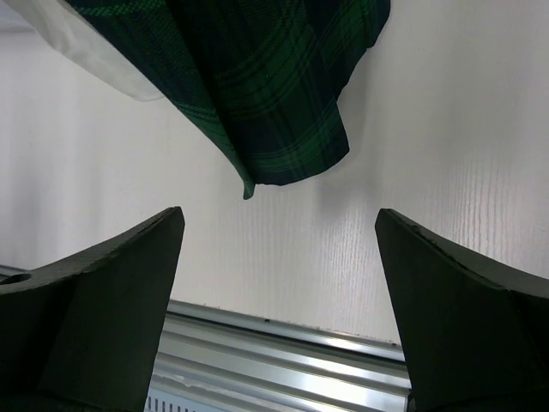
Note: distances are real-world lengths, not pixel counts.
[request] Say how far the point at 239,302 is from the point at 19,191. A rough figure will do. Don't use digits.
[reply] Thirty-six centimetres.
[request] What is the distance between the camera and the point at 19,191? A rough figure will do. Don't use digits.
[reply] Forty-seven centimetres.
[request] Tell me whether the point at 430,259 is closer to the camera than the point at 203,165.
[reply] Yes.
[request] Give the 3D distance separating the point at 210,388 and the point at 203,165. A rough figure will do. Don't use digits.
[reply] Twenty-three centimetres.
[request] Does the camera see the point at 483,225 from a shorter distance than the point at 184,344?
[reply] Yes.
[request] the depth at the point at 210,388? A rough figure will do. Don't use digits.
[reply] Thirty-four centimetres.
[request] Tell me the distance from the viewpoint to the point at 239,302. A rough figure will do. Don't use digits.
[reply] Thirty-five centimetres.
